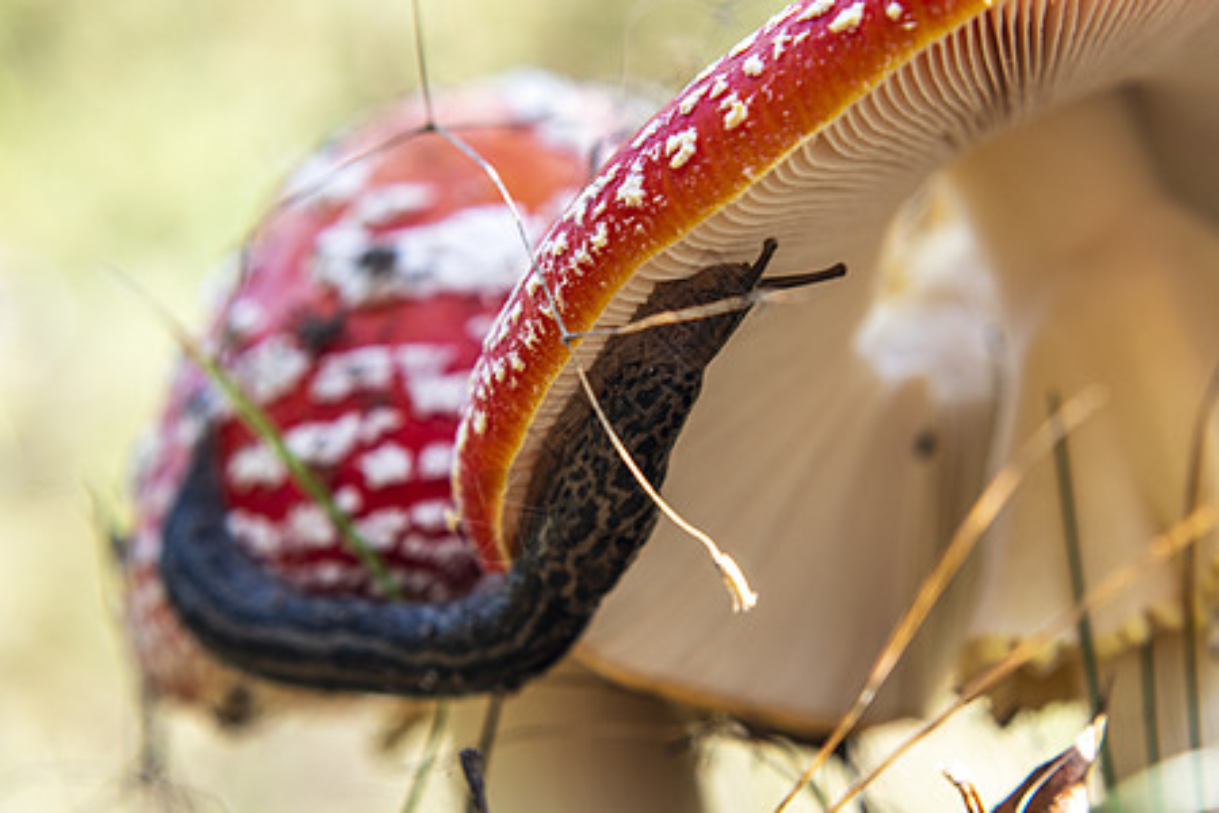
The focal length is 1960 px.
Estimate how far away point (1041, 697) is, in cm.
21.2
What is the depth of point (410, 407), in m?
0.225
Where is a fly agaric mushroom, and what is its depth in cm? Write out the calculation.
Location: (358, 359)
Opposite edges: (169, 695), (521, 77)
Size in the image = √((521 − 169)² + (695 − 77)²) = 711 px
Real size ≈ 8.5 cm
Distance from the camera = focal length × real size ÷ size in the image = 1960 × 8.5 ÷ 711 = 23.4 cm
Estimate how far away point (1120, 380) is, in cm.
20.9
